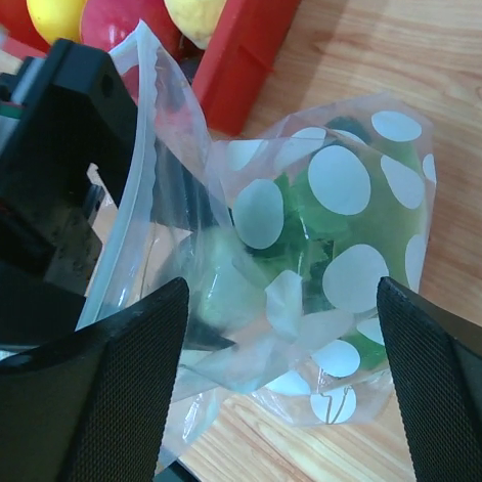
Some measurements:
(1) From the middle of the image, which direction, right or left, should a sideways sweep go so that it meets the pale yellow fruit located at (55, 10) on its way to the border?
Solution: left
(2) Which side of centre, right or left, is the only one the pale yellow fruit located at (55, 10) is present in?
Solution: left
